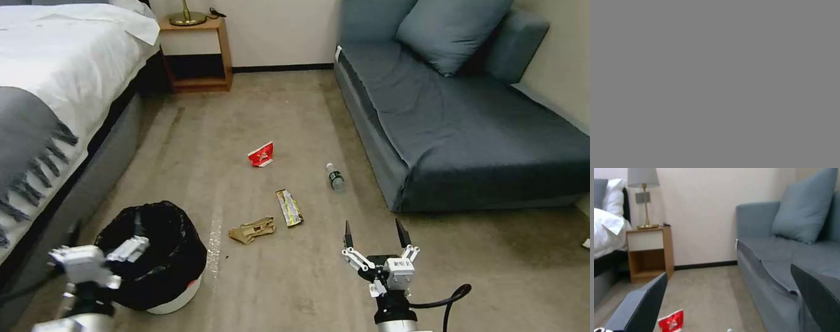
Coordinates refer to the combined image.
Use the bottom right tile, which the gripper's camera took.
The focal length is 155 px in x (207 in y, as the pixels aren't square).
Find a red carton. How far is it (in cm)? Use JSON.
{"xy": [671, 322], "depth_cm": 89.5}
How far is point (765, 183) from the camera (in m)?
1.89
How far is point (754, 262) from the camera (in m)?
0.96
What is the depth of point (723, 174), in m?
1.86
